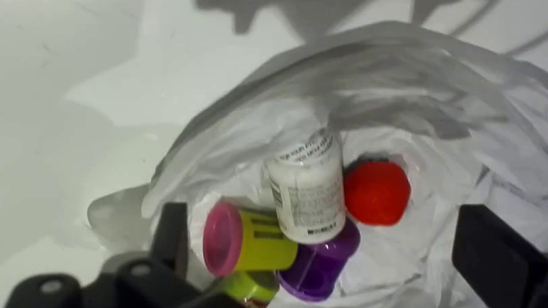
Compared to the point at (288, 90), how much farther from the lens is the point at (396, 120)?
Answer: 6.6 cm.
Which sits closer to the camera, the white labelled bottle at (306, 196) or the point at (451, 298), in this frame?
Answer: The white labelled bottle at (306, 196) is closest.
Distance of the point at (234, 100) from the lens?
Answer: Roughly 31.6 cm from the viewpoint.
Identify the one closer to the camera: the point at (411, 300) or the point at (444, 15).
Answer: The point at (444, 15) is closest.
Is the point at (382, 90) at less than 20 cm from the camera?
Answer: no
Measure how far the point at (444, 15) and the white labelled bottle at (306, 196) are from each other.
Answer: Roughly 13.6 cm in a straight line.
